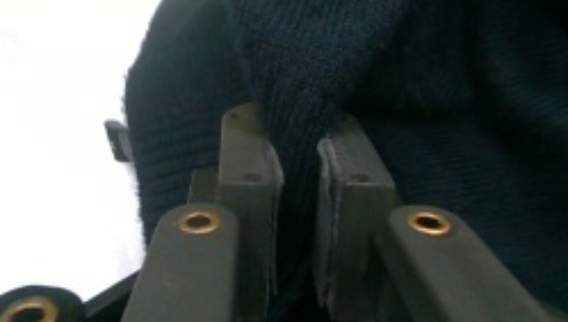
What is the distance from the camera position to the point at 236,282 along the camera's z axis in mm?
62

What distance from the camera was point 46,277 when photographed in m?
0.136

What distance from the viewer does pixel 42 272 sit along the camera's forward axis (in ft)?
0.450

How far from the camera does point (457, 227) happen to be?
73 mm

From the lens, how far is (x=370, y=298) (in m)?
0.083

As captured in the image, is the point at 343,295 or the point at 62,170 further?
the point at 62,170

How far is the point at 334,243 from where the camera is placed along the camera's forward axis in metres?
0.082

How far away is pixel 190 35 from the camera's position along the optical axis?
114mm

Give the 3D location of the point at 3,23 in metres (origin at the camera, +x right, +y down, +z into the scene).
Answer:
(-0.129, -0.063, 0.215)

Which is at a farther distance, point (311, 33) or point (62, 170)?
point (62, 170)

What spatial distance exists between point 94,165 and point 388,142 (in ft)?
0.323

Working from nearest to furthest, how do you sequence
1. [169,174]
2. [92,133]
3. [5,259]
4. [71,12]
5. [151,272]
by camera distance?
[151,272], [169,174], [5,259], [92,133], [71,12]

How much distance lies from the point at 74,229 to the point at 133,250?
0.020m

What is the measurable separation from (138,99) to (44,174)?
0.062 metres

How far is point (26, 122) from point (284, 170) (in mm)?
127

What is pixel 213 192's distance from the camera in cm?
8.9

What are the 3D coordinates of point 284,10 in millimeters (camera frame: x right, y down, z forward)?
(0, -31, 102)
